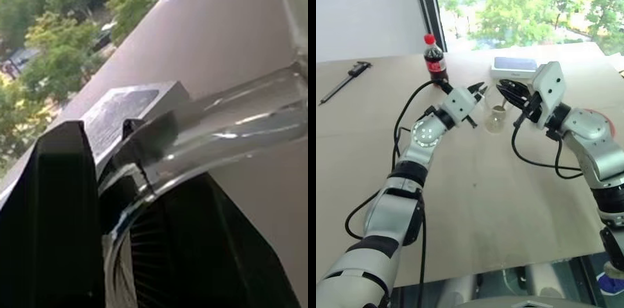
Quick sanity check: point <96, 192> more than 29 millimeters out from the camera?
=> Yes
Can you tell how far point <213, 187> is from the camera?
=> 77 millimeters from the camera.
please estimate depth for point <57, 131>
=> The depth is 82 millimeters.
